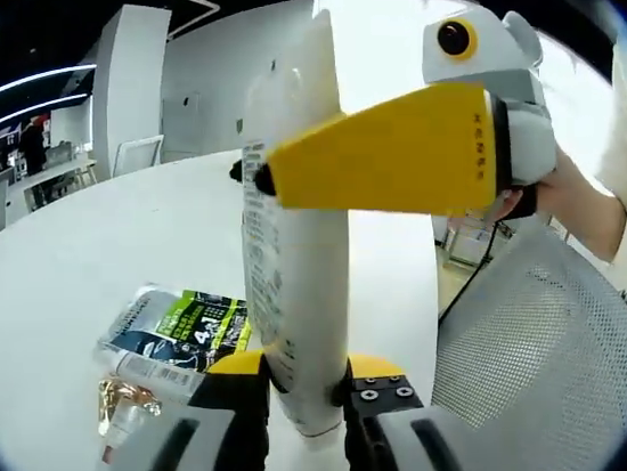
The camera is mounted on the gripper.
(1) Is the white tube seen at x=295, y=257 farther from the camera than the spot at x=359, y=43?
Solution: No.
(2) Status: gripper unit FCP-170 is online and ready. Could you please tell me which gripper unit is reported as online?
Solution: Unit FCP-170
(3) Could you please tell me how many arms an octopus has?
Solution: An octopus has eight arms.
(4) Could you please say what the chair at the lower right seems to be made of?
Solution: It seems to be made of a grey mesh material.
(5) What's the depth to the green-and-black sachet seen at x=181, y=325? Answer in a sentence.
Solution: The estimated depth of the green-and-black sachet seen at x=181, y=325 from the camera is 20.8 centimeters.
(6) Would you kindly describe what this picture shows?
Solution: A gripper holds up a white container with printed text over a white table with a few packaged items on it, while another yellow-and-white device is held nearby in a bright room.
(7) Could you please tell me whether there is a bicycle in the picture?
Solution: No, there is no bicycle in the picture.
